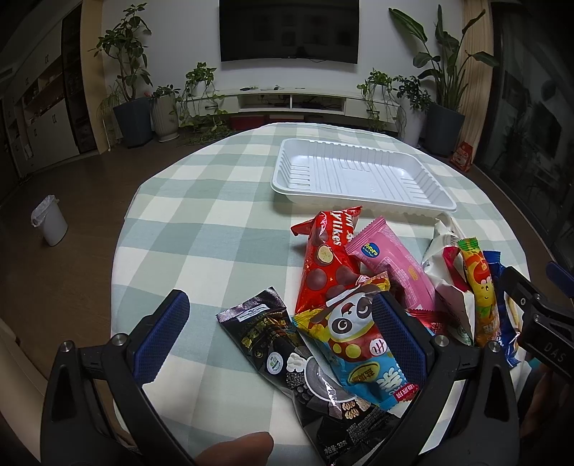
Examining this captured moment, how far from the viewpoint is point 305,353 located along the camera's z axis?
128 mm

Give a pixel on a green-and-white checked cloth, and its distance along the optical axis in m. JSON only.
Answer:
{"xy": [201, 222], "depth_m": 0.276}

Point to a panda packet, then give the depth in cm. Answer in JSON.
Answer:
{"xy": [358, 340], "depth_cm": 12.8}

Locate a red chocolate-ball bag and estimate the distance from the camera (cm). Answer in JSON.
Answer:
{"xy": [327, 265], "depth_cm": 17.8}

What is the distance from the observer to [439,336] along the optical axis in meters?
0.061

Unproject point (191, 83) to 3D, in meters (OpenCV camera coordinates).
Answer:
(-0.913, -1.524, 1.787)

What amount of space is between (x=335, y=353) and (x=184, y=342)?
122 millimetres

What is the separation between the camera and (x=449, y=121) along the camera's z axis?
5.203ft

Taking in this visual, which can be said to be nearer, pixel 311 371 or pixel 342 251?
pixel 311 371

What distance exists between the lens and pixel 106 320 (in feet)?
2.237

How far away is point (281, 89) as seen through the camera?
1927 millimetres

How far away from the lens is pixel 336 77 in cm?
188.3

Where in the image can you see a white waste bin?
(50, 220)

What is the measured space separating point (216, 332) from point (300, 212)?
18.5 centimetres

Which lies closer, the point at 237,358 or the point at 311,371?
the point at 311,371

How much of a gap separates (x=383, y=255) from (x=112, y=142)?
3185 millimetres

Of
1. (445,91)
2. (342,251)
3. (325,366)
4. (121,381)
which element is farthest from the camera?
(445,91)

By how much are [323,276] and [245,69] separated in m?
2.506

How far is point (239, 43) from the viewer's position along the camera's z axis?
1680 mm

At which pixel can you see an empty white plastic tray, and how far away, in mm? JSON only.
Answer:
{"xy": [358, 176], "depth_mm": 375}

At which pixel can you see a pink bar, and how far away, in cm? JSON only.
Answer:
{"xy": [395, 268], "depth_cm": 16.1}

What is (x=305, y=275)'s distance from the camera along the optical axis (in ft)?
0.612

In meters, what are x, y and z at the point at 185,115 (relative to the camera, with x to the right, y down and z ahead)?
(-0.981, -1.201, 1.939)
